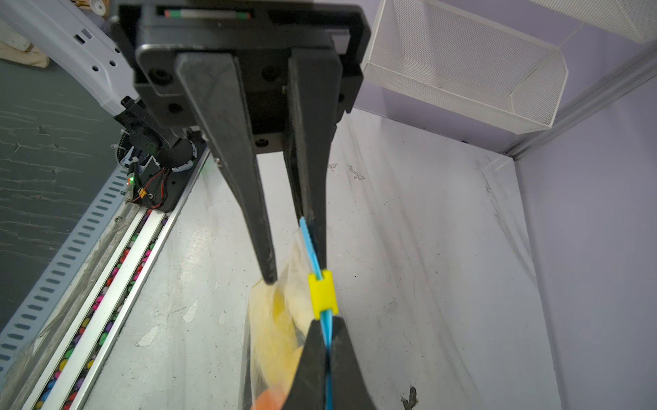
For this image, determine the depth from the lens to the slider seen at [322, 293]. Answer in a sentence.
The distance from the camera to the slider seen at [322, 293] is 8.8 cm.
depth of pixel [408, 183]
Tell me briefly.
Pixel [408, 183] has a depth from the camera of 51.0 cm.
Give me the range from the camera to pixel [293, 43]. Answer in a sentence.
In this image, the depth of pixel [293, 43] is roughly 9.0 cm.
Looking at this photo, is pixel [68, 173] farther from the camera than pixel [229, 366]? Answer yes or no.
yes
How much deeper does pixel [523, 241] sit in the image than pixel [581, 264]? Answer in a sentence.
Subtracting the depth of pixel [581, 264] from that of pixel [523, 241] gives 6.8 cm.
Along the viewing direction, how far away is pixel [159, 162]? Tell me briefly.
The camera depth at pixel [159, 162] is 39.6 cm.
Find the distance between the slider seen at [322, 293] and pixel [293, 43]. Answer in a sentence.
Going straight from the slider seen at [322, 293] to pixel [293, 43] covers 9.2 cm.
